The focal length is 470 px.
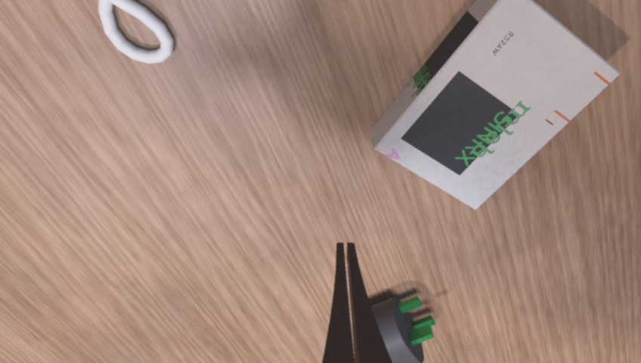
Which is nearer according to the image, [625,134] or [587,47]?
[587,47]

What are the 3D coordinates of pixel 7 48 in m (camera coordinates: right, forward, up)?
(-0.154, 0.233, 0.065)

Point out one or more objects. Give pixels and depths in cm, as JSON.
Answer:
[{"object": "box", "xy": [490, 98], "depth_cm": 22.4}, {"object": "plug", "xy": [402, 329], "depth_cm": 30.6}]

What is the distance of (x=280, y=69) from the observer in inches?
9.39

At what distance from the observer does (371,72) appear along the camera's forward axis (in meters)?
0.239

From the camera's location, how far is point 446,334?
35.2cm

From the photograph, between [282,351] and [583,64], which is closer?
[583,64]

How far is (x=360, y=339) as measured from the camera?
110mm

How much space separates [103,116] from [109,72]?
0.026m

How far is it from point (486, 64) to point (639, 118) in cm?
10.5

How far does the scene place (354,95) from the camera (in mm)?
246

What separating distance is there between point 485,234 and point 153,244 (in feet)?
0.693

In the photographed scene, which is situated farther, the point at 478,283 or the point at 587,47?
the point at 478,283

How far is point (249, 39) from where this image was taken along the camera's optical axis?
9.06 inches

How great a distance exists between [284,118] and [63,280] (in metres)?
0.197

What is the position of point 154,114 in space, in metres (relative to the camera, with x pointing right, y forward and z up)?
(-0.088, 0.253, 0.036)

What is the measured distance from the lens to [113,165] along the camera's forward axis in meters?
0.271

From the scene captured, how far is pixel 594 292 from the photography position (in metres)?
0.326
